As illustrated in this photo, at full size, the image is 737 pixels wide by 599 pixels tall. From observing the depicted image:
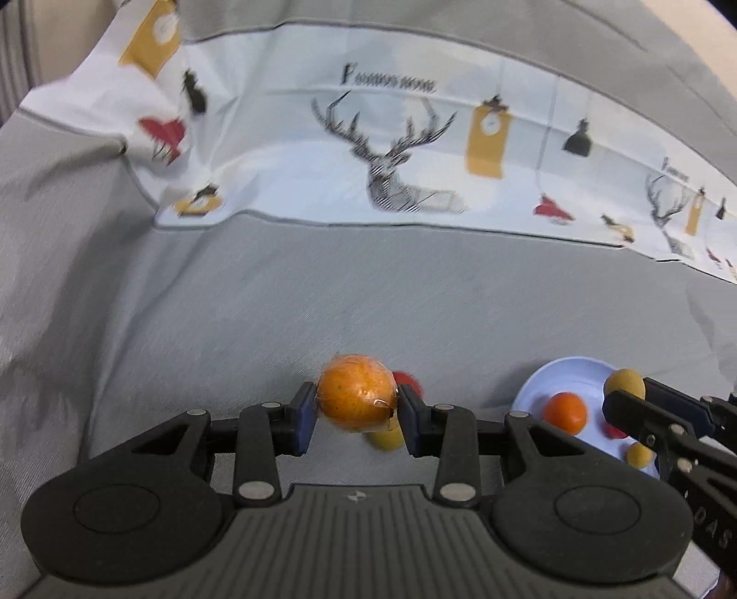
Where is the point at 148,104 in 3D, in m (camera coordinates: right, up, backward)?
(-0.210, 0.201, -0.245)

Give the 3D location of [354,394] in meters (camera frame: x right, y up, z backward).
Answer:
(-0.003, -0.036, -0.141)

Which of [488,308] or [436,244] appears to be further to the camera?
[436,244]

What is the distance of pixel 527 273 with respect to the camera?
1.173 ft

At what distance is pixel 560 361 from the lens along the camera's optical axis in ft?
0.86

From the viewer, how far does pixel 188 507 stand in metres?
0.05

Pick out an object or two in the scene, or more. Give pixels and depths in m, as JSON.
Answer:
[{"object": "orange fruit", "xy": [356, 399], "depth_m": 0.140}, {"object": "blue plate", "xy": [569, 376], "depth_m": 0.268}]

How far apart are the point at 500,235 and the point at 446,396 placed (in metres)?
0.23

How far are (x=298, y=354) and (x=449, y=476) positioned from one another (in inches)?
8.24

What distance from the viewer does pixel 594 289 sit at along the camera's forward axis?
0.36m

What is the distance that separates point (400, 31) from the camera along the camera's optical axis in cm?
32.6

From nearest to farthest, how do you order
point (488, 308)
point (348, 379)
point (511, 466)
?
point (511, 466), point (348, 379), point (488, 308)

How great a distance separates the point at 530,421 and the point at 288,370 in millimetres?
197

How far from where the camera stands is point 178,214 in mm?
338

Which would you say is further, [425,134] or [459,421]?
[425,134]

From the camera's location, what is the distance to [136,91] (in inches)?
9.04

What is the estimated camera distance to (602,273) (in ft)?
1.25

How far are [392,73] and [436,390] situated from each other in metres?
0.39
